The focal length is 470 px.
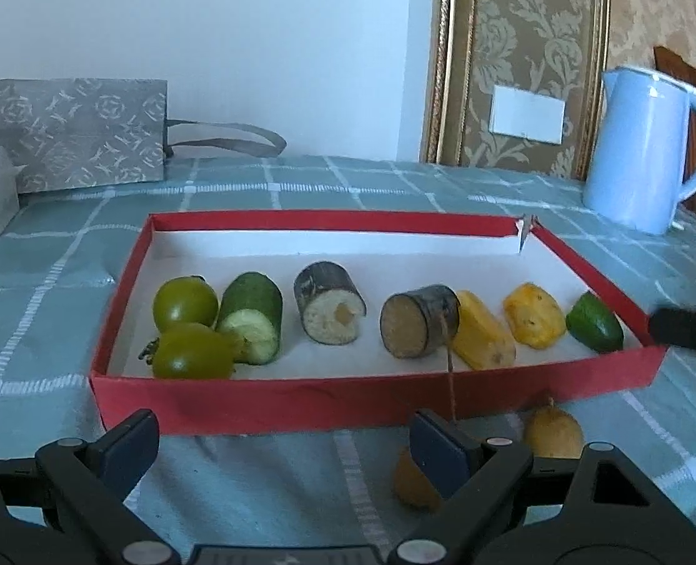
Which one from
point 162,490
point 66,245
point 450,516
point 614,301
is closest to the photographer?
point 450,516

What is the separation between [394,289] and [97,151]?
1.163 ft

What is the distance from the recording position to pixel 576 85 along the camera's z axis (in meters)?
0.787

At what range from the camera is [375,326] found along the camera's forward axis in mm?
273

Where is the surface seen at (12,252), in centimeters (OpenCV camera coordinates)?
(-27.1, -2.8, 30.9)

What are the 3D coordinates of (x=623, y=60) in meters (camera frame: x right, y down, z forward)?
(0.637, -0.499, 0.837)

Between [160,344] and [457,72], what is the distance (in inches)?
27.70

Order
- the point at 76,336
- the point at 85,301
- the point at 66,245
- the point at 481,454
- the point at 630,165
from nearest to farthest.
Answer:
1. the point at 481,454
2. the point at 76,336
3. the point at 85,301
4. the point at 66,245
5. the point at 630,165

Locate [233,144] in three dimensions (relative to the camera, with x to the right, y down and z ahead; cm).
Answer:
(-15.2, -19.0, 60.6)

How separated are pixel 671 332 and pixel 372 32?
742mm

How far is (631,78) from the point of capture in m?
0.525

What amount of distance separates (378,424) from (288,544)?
0.070 m

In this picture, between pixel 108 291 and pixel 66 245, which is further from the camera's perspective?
pixel 66 245

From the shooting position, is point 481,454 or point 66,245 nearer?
point 481,454

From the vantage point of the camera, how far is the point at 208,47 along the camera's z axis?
680mm

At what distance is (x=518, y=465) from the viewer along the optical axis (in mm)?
88

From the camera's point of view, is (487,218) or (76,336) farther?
(487,218)

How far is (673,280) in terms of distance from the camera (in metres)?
0.423

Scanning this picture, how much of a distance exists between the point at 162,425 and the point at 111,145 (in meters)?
0.388

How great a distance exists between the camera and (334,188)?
1.691ft

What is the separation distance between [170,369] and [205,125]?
489mm

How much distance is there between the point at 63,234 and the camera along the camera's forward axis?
0.348 meters

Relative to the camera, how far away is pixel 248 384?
16.9 cm
